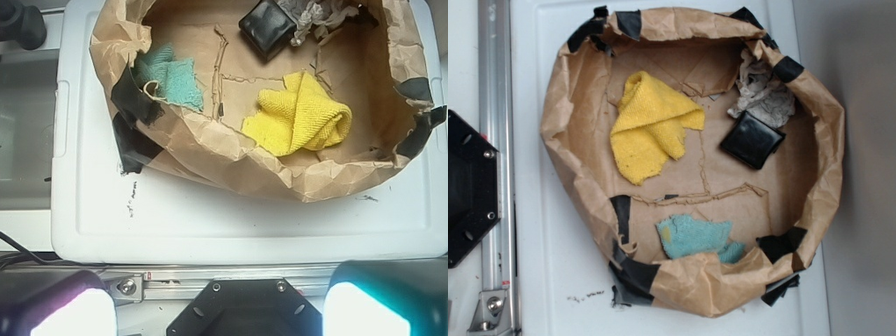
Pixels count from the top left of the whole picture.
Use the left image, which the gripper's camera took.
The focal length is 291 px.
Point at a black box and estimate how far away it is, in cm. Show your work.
Pixel: (266, 25)
Edges: (250, 11), (284, 47)
Span in pixels = √((284 − 250)² + (47 − 11)²) = 50 px
Real span ≈ 4.8 cm
Distance from the camera = focal length × real span / span in pixels = 291 × 4.8 / 50 = 27.9 cm
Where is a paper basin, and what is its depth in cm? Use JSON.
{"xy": [206, 142], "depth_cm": 18.1}
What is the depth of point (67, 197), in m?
0.29
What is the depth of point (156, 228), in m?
0.28
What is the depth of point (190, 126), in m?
0.18
